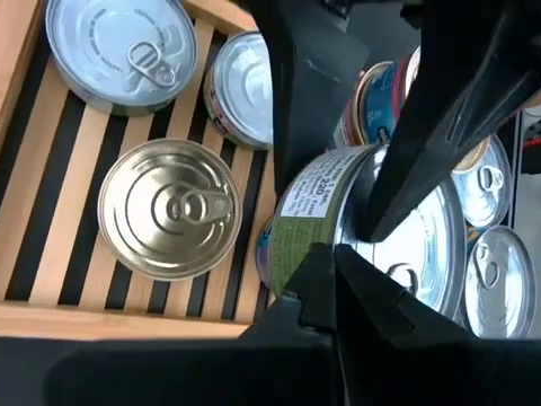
### What width must the gripper clear to close on the gold-lidded can? Report lengths in millimetres.
88 mm

